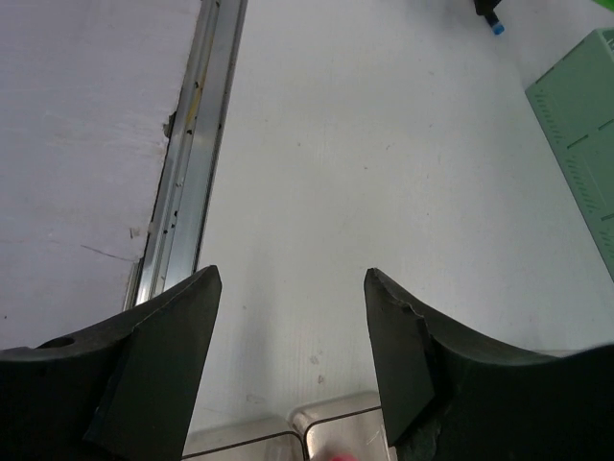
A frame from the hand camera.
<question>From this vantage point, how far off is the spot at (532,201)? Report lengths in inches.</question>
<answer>I'd say 14.9 inches.</answer>
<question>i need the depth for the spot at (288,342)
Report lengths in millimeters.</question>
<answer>I'd estimate 294 millimeters.</answer>
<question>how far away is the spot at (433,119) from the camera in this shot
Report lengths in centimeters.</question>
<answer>38.3 centimeters or so.</answer>
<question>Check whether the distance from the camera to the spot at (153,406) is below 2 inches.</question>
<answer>no</answer>
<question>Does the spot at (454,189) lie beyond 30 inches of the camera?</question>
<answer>no</answer>
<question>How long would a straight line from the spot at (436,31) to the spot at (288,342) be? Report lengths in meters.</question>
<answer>approx 0.374 meters</answer>
